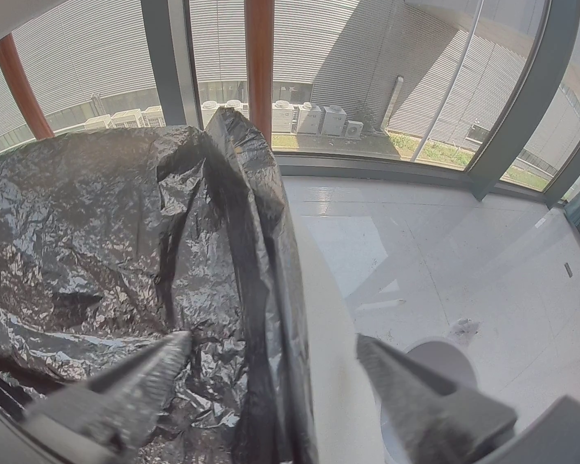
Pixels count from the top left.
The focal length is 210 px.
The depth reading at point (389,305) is 58.4 centimetres.
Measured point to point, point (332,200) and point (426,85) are 60.9 centimetres apart.
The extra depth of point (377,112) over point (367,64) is 15.0 centimetres.
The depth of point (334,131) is 80.3 centimetres.
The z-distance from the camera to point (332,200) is 80.4 centimetres.
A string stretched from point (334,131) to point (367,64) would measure 28.1 centimetres.
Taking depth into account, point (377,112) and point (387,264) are 58.2 centimetres apart.
